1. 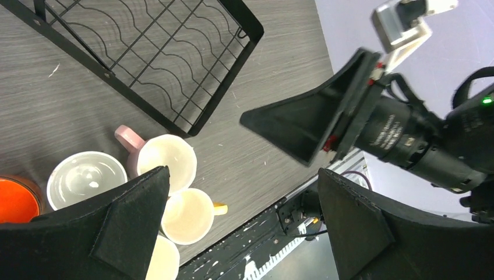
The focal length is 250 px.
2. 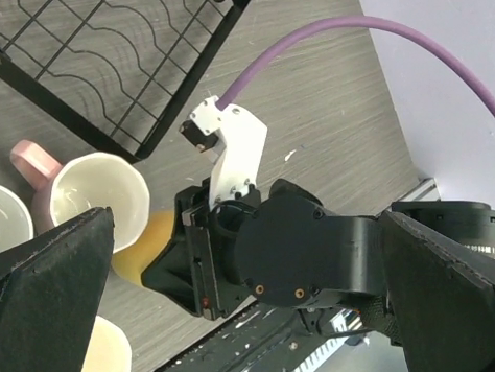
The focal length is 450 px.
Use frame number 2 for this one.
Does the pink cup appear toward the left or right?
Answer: left
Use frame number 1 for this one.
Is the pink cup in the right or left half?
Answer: left
